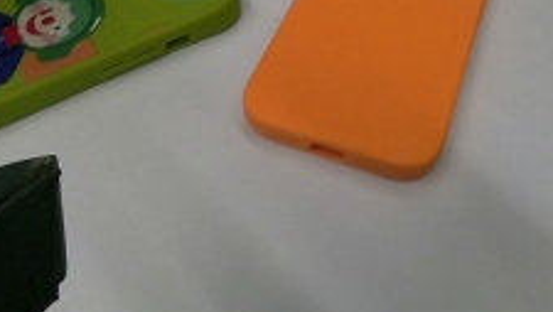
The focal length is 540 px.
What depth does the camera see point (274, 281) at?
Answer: Point (274, 281) sits about 0.173 m away.
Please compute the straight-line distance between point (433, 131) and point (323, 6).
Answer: About 0.073 m.
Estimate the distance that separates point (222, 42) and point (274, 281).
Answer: roughly 0.107 m
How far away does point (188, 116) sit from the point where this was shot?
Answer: Maybe 0.209 m.
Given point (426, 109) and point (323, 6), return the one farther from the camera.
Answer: It would be point (323, 6).
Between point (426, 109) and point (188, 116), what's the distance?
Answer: About 0.090 m.
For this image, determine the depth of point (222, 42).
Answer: Depth: 0.228 m.
